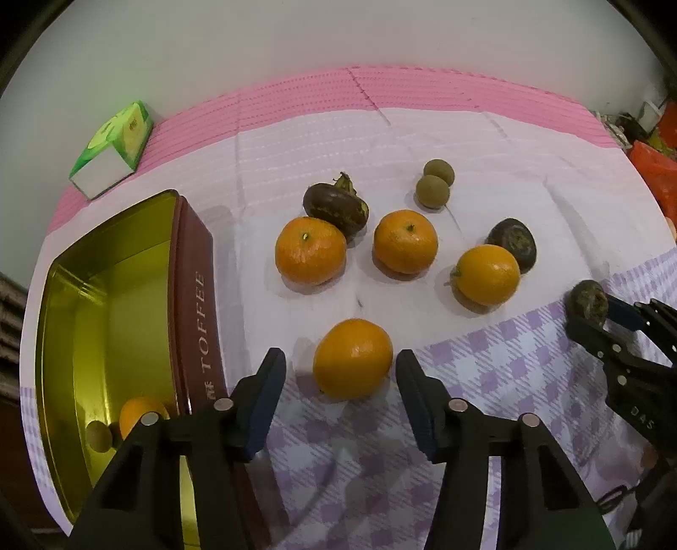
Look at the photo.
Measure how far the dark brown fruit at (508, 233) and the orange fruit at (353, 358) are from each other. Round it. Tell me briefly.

That's roughly 13 cm.

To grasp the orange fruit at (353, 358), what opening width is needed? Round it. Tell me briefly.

Probably around 3 cm.

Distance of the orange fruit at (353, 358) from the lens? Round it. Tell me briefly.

11 cm.

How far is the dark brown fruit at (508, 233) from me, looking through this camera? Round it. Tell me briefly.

Looks like 15 cm.

